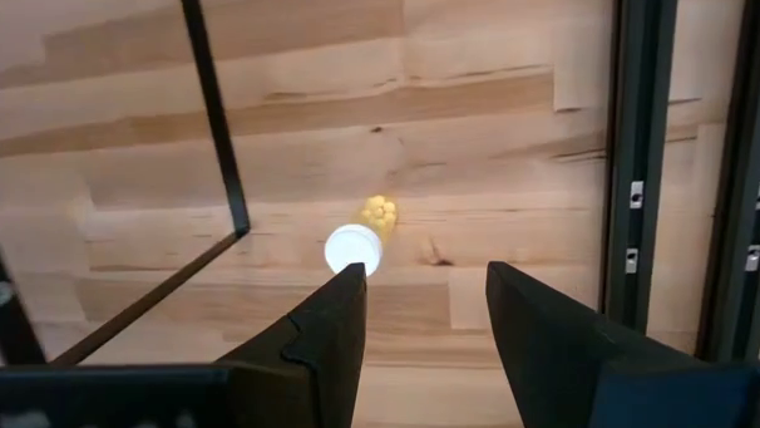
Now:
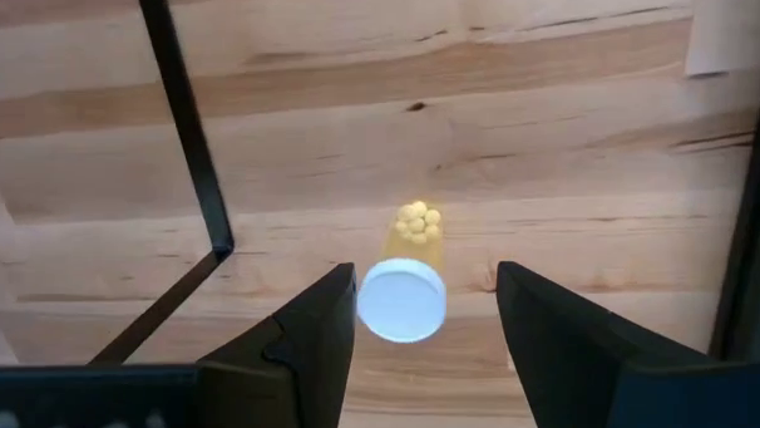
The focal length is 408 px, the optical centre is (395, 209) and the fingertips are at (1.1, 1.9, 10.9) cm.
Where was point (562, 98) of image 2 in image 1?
[474, 124]
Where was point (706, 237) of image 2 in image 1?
[582, 224]
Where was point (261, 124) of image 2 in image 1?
[271, 141]
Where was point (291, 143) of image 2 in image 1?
[291, 154]
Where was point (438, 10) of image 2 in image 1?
[388, 65]
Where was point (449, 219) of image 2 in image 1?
[400, 209]
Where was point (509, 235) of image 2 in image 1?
[443, 221]
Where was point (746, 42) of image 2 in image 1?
[591, 89]
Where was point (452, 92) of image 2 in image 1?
[400, 120]
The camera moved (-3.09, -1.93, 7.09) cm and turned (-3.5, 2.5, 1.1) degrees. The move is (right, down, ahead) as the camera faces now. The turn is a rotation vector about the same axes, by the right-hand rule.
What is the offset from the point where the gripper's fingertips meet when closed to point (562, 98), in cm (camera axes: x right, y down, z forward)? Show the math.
In image 1: (474, 124)
Lens distortion: small
With the camera's turn undone = (474, 124) rotated by (3.5, -2.5, -1.1) degrees = (455, 97)
Disparity in x = 455 - 562 = -107 px
Pixels from centre = 455 - 395 = 60 px
Depth = (focal length * move right - pixels from centre * move ahead) / disparity = (408 * (-3.09) - 60 * 7.09) / (-107) = (-1260.72 - 425.4) / (-107) = -1686.12 / (-107) = 15.8 cm
Right of the camera = (x - centre x) * depth / focal length = (562 - 395) * 15.8 / 408 = 6.5 cm
Down from the camera = (y - centre y) * depth / focal length = (98 - 209) * 15.8 / 408 = -4.3 cm
From the fingertips = (right, down, depth) - fingertips = (6.5, -4.3, 15.8) - (1.1, 1.9, 10.9) = (5.4, -6.2, 4.9) cm
Would the fingertips close on that exact spot? no
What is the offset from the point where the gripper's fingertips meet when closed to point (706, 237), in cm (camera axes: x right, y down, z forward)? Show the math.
In image 1: (582, 224)
Lens distortion: small
With the camera's turn undone = (582, 224) rotated by (3.5, -2.5, -1.1) degrees = (561, 196)
Disparity in x = 561 - 706 = -145 px
Pixels from centre = 561 - 395 = 166 px
Depth = (focal length * move right - pixels from centre * move ahead) / disparity = (408 * (-3.09) - 166 * 7.09) / (-145) = (-1260.72 - 1176.94) / (-145) = -2437.66 / (-145) = 16.8 cm
Right of the camera: about 13.0 cm
Down from the camera: about 1.2 cm
From the fingertips = (right, down, depth) - fingertips = (13.0, 1.2, 16.8) - (1.1, 1.9, 10.9) = (11.9, -0.7, 5.9) cm
Would the fingertips close on that exact spot? no
